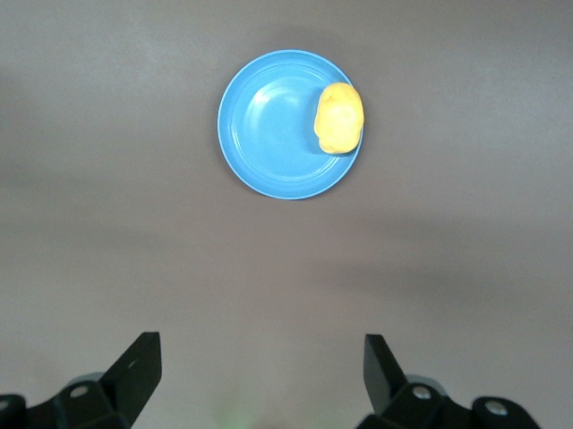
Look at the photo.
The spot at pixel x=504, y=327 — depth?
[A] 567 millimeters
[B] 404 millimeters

A

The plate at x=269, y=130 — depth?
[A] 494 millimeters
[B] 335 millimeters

A

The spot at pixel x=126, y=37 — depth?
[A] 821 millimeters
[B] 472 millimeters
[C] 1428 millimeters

B

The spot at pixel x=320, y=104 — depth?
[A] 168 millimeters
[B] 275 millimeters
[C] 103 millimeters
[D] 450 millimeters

D

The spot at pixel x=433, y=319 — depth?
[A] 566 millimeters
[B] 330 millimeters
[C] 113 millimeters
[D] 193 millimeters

A

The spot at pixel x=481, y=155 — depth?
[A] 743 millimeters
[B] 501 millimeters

B

